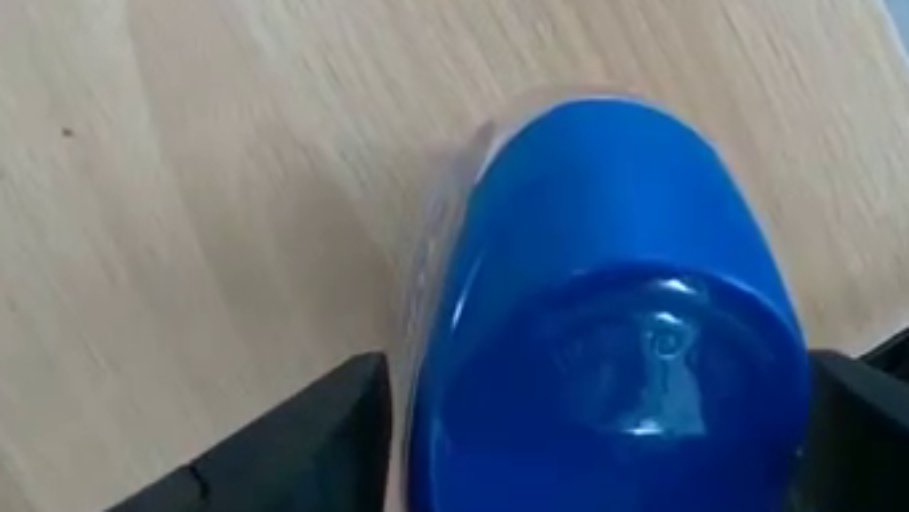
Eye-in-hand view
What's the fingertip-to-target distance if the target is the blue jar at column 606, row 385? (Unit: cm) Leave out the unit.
2.4
